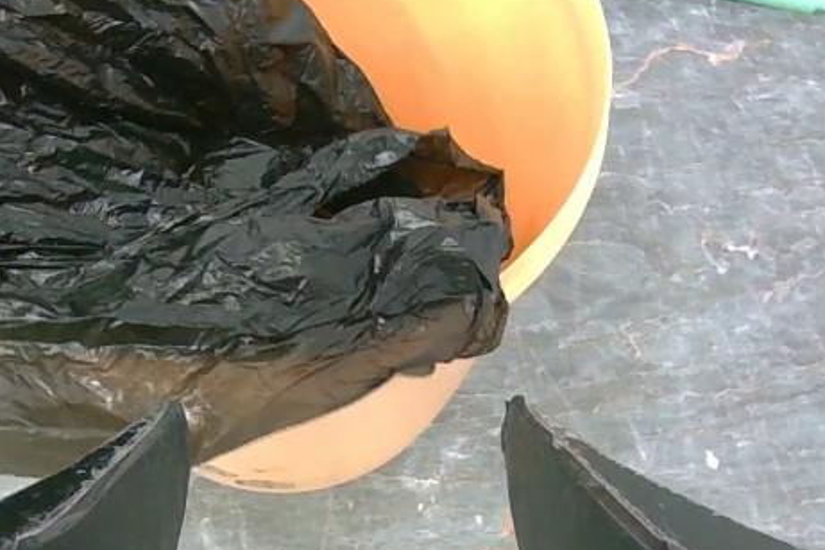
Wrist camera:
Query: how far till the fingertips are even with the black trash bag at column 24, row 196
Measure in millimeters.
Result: Close to 67 mm.
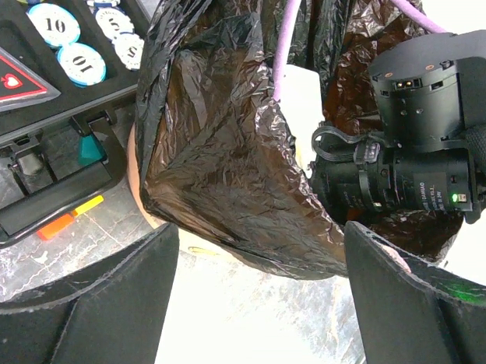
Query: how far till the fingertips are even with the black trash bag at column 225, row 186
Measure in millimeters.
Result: Close to 31 mm.
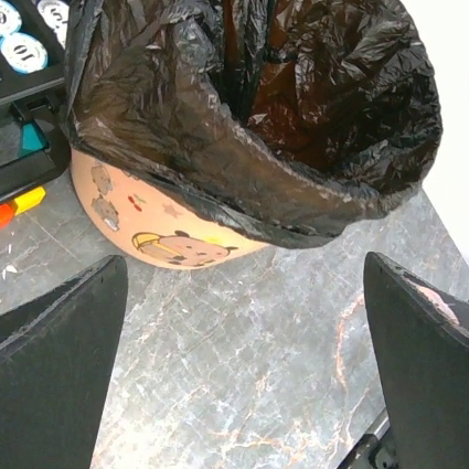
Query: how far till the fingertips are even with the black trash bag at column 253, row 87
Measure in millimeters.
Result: Close to 260 mm.
